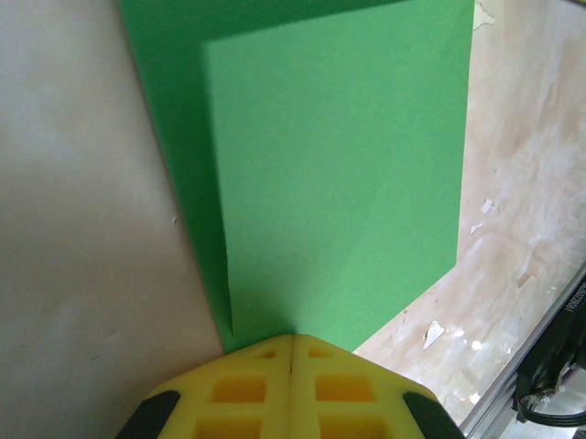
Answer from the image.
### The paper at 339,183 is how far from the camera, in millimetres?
86 millimetres

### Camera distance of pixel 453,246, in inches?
5.4 inches

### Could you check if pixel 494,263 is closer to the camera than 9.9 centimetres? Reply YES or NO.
NO

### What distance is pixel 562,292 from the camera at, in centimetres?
28.6 centimetres

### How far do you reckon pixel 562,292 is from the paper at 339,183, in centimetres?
29.7 centimetres

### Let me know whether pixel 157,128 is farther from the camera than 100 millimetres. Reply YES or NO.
NO

